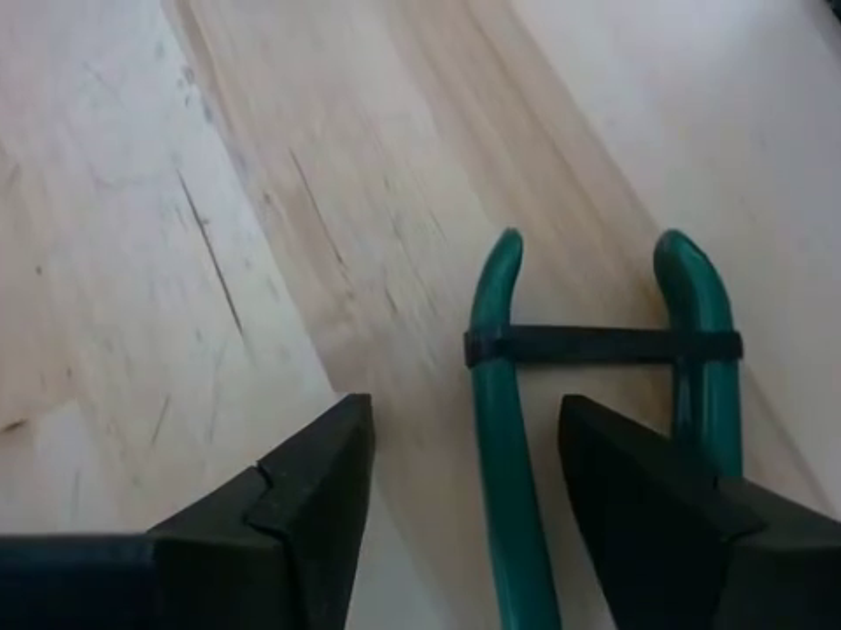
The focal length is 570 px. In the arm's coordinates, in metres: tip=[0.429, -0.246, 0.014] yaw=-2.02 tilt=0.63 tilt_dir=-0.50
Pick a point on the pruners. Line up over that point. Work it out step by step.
Pruners: pixel (501, 420)
Where the gripper would land: (469, 418)
Error right in the image ≈ 0.004 m
Error up in the image ≈ -0.001 m
Image right, in the arm's axes = (cos(yaw), sin(yaw)) = (cos(-2.02), sin(-2.02)) = (-0.434, -0.901)
Image up, in the arm's axes = (-sin(yaw), cos(yaw)) = (0.901, -0.434)
Move = error right * image right + error up * image up = 0.004 * (-0.434, -0.901) + (-0.001) * (0.901, -0.434) = (-0.003, -0.003) m
Target = tip + move = (0.429, -0.246) + (-0.003, -0.003) = (0.426, -0.249) m
Length of the move = sqrt((-0.003)^2 + (-0.003)^2) = 0.004 m
Lined up before the move (within 0.02 m)? 0.004 < 0.02, so yes
